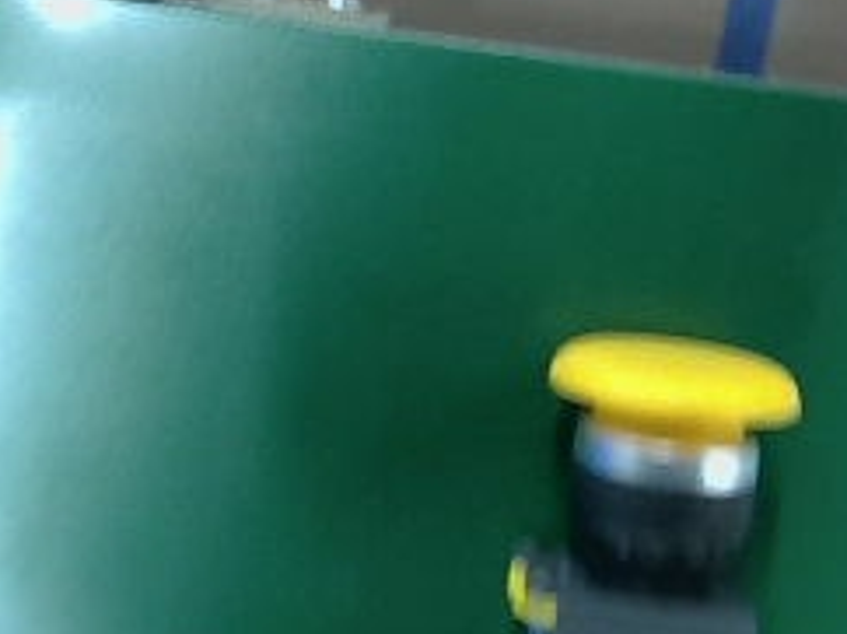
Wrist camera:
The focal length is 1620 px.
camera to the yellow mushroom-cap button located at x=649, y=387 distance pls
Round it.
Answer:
The camera sees the yellow mushroom-cap button located at x=649, y=387 at a depth of 27 cm.
